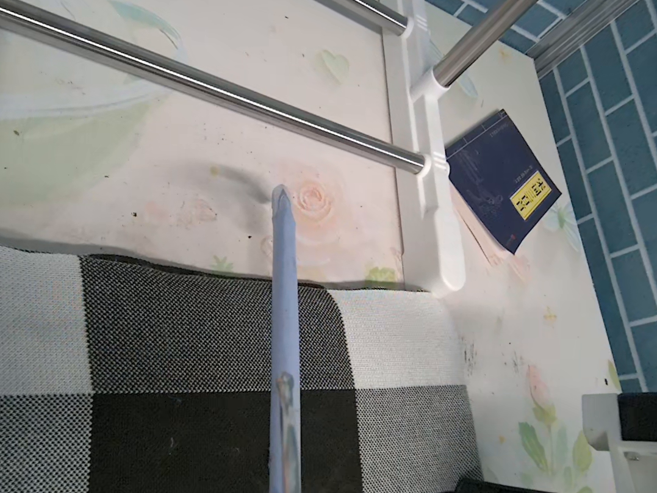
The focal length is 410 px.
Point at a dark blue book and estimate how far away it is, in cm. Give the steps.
Position in the image: (499, 177)
Edge pixels: (467, 131), (536, 225)
Size in the image = sqrt((536 - 467)**2 + (225 - 131)**2) = 117 px
Actual size ~ 13.6 cm
Distance = focal length * actual size / size in the image = 410 * 13.6 / 117 = 47.7 cm
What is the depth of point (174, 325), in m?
0.251
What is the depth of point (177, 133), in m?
0.309
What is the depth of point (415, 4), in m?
0.432
